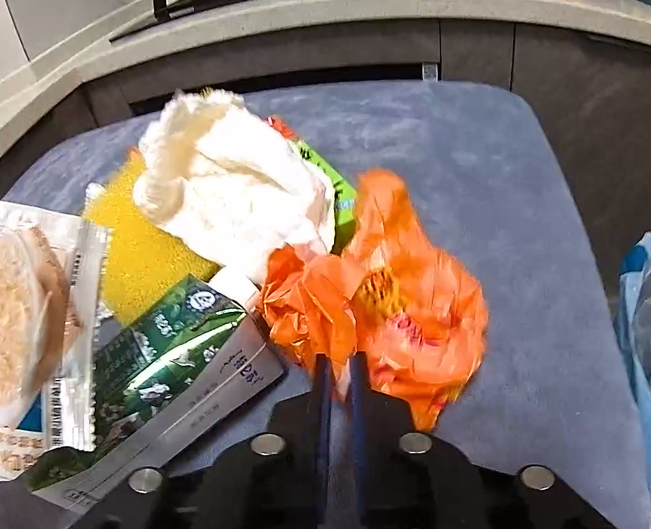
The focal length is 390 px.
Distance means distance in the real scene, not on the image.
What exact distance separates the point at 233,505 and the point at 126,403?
0.09m

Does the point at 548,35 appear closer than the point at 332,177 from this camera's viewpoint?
No

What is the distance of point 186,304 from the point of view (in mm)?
148

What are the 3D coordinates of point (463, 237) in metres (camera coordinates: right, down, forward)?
(0.079, -0.016, 0.218)

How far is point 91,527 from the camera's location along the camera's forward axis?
0.163ft

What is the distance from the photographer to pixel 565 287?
18.3 cm

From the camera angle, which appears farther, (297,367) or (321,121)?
(321,121)

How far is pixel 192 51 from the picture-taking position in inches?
22.87

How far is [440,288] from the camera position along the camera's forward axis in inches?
6.16

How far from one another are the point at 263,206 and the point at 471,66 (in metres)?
0.53

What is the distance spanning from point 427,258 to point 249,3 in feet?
2.06

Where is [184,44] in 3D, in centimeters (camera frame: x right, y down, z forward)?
(-24.1, -37.0, 56.2)

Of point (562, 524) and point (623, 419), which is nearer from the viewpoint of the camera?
point (562, 524)

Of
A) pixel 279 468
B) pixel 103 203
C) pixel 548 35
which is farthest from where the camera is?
pixel 548 35

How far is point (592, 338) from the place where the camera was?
0.523ft

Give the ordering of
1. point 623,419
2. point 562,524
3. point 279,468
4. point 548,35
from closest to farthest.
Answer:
point 562,524, point 279,468, point 623,419, point 548,35

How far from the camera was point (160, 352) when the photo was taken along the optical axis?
0.447 ft

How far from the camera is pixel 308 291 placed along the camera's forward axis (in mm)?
135

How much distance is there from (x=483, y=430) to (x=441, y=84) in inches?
13.28

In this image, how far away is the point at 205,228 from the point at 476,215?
6.16 inches

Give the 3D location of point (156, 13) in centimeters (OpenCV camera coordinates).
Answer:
(-39.3, -57.2, 70.9)

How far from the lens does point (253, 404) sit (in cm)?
17.1

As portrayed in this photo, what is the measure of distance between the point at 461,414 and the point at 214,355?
10.3 centimetres
